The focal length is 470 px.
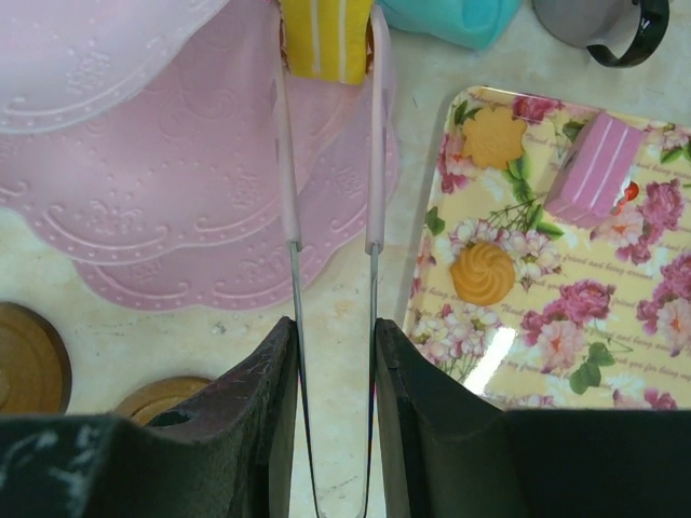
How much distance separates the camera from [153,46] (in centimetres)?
11.4

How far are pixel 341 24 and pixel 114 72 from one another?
0.269 feet

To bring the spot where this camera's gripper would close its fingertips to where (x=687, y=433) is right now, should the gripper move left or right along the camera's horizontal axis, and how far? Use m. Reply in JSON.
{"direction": "right", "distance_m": 0.026}

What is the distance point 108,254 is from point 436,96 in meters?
0.234

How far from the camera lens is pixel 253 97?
0.722 feet

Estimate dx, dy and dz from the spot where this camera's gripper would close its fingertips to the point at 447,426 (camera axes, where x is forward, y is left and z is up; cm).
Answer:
(-8.2, -1.6, -0.3)

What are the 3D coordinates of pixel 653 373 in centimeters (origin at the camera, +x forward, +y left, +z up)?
(30.1, -20.4, -7.6)

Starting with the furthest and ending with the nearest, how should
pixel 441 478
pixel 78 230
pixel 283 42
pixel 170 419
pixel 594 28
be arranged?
pixel 594 28 → pixel 78 230 → pixel 283 42 → pixel 170 419 → pixel 441 478

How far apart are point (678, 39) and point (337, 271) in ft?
0.963

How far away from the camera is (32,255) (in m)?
0.325

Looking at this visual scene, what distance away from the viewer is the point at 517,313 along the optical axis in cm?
30.7

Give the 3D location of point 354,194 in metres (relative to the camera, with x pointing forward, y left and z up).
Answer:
(0.310, -0.006, 0.042)

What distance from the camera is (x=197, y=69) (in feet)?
0.726

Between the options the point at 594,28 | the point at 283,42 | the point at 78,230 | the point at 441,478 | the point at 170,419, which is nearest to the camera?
the point at 441,478

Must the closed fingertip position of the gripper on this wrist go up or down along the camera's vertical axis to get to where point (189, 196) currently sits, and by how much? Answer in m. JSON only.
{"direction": "up", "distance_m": 0.050}

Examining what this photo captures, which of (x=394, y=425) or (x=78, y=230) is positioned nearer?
(x=394, y=425)

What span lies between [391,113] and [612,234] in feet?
0.561

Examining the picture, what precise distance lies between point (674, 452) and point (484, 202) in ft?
0.971

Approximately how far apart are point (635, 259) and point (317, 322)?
0.217 meters

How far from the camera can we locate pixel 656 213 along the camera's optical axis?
310mm

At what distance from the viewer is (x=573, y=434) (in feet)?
0.108

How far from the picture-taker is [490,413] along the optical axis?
0.249 ft

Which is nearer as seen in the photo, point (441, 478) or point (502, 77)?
point (441, 478)

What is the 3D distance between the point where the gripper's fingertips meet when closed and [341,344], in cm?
16.9

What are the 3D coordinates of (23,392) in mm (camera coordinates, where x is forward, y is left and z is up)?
(309, 213, -88)

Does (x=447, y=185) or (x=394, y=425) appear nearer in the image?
(x=394, y=425)

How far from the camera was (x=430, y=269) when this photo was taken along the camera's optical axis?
313mm
